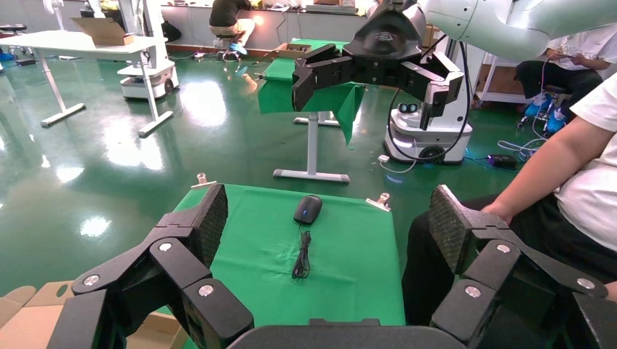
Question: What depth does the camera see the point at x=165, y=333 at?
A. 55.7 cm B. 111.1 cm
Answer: A. 55.7 cm

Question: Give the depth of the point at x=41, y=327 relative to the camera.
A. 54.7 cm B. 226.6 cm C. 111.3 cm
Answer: A. 54.7 cm

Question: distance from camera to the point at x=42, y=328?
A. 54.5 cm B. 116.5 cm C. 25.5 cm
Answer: A. 54.5 cm

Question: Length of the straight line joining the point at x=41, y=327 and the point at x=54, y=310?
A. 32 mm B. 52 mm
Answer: A. 32 mm

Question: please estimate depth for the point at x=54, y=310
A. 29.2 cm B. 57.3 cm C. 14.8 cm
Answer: B. 57.3 cm

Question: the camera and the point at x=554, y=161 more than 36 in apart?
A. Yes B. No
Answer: B. No

